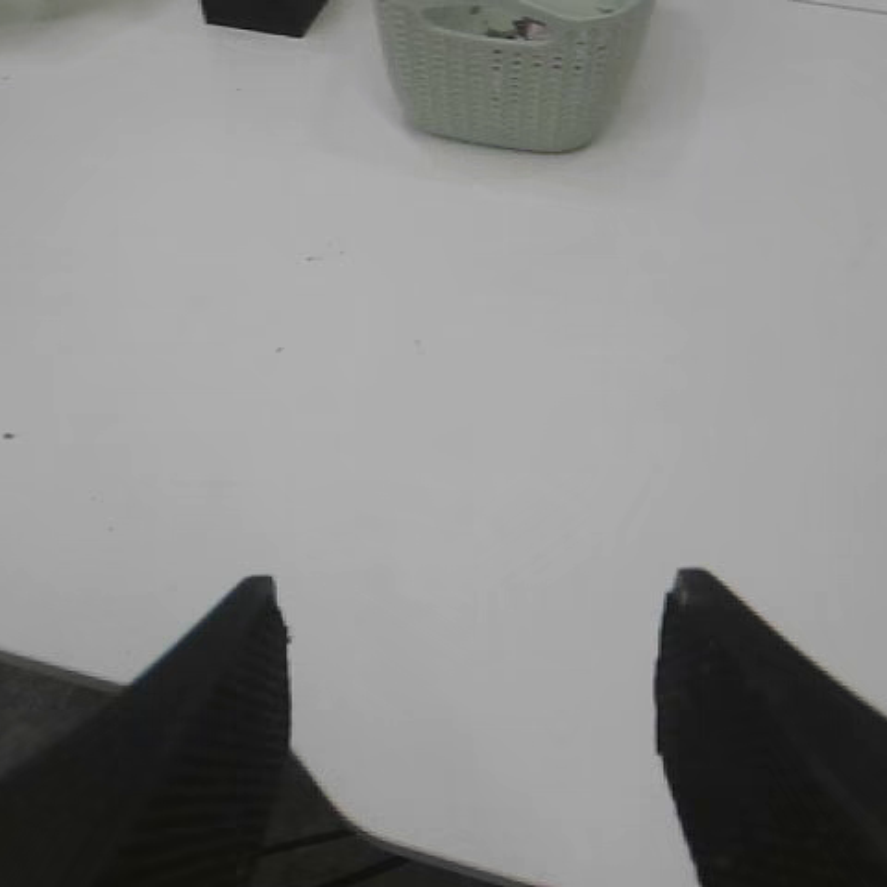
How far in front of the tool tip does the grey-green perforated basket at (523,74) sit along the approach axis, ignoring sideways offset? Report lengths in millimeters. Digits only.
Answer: 412
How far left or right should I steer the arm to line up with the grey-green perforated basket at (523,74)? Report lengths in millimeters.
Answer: 38 right
